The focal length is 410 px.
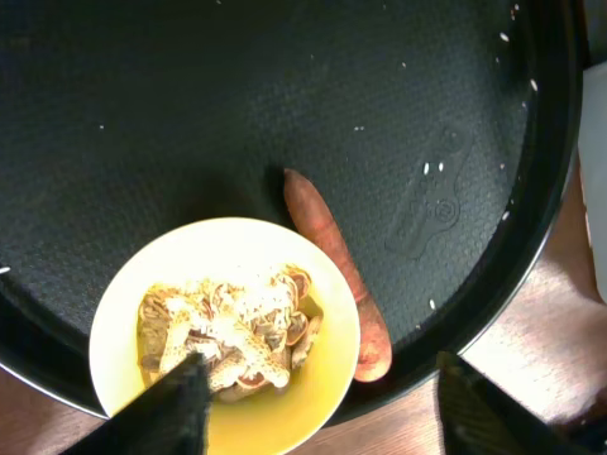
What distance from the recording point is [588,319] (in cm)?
28.7

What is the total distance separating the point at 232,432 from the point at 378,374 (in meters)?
0.08

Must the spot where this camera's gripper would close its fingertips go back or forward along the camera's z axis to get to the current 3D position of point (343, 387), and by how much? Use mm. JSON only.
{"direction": "forward", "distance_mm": 105}

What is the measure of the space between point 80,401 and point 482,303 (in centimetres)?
23.0

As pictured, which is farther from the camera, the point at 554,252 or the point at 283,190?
the point at 554,252

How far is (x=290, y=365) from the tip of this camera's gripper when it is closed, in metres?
0.13

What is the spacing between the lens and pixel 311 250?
189 mm

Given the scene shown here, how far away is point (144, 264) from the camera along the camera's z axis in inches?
7.21

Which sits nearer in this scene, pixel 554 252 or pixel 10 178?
pixel 10 178

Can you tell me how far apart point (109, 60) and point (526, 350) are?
315mm

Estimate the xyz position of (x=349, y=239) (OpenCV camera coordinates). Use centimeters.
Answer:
(2.7, 0.7, 24.2)

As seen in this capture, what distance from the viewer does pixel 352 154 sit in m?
0.24

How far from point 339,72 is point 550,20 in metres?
0.14

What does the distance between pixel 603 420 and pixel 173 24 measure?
1.309ft

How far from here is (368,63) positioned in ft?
0.76

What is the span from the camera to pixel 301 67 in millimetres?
224

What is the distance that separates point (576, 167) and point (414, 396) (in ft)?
0.62

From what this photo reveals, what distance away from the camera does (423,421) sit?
0.895ft

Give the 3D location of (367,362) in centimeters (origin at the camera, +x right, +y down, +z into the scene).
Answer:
(3.5, 7.3, 22.2)

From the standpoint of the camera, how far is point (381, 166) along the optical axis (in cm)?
24.0

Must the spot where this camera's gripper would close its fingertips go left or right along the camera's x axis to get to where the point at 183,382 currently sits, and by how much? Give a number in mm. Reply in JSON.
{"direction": "left", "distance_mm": 27}

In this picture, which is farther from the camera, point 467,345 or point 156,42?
point 467,345

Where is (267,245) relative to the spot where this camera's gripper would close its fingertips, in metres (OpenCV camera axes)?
(-0.022, -0.025, 0.110)

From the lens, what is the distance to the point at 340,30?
22.5 centimetres

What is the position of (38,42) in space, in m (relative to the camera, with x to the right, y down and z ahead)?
(-0.126, -0.088, 0.201)
